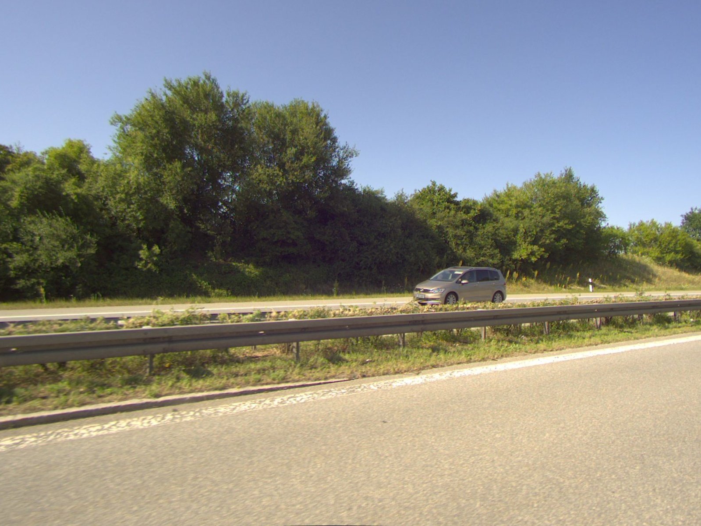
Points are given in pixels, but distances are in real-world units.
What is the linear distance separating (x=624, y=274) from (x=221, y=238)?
39791 mm

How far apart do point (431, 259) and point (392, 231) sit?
13.2 ft

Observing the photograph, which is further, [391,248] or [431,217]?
[431,217]

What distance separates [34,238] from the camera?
16865 mm

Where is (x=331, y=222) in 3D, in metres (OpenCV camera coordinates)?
(-1.20, -2.38, 26.36)

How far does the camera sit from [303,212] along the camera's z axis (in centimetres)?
2399

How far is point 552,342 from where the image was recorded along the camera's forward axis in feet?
27.0

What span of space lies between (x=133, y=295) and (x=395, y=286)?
15245 millimetres

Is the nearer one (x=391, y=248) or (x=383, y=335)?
(x=383, y=335)

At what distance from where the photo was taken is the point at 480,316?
7.96 meters

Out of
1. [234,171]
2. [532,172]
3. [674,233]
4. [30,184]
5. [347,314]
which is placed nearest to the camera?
[347,314]

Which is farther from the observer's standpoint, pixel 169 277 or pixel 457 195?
pixel 457 195

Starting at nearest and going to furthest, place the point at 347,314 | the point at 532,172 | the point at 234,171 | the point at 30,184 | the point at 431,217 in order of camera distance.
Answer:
the point at 347,314, the point at 30,184, the point at 234,171, the point at 431,217, the point at 532,172

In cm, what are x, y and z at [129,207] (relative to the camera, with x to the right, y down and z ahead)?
(-1037, -249, 1989)

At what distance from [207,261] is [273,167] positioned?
5905 mm

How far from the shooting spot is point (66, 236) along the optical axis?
17584 millimetres

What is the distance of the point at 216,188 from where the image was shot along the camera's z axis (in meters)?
23.0

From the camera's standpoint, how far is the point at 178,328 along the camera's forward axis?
5.11 m

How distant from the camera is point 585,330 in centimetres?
954

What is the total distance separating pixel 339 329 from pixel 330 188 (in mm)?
21310

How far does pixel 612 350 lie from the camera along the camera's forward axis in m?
7.73

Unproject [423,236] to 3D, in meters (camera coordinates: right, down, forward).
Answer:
(5.21, -1.86, 31.00)

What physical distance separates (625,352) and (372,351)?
4.40 metres
